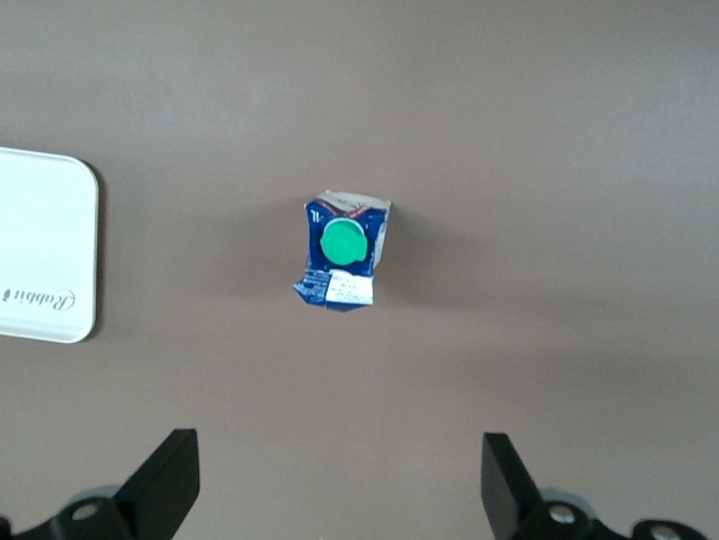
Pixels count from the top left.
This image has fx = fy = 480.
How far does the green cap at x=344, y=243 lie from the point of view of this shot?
361 mm.

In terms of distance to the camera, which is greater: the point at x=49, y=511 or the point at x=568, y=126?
The point at x=49, y=511.

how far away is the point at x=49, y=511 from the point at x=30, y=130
487 mm.

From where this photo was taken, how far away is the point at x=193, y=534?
641 mm.

